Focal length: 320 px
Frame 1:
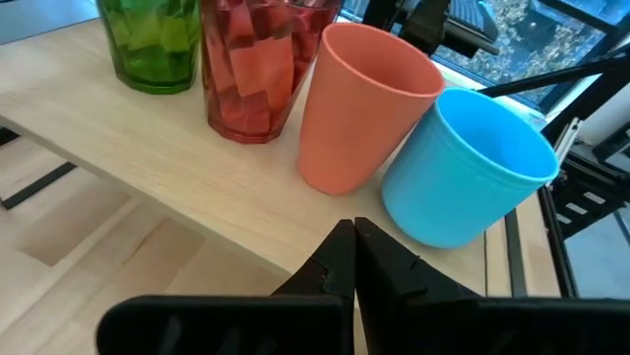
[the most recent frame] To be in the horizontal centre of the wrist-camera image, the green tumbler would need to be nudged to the right.
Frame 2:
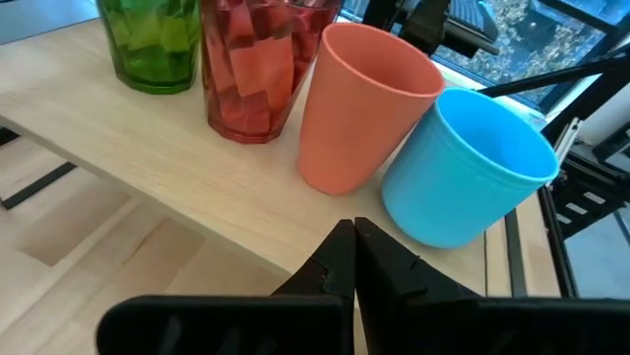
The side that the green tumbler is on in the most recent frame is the left.
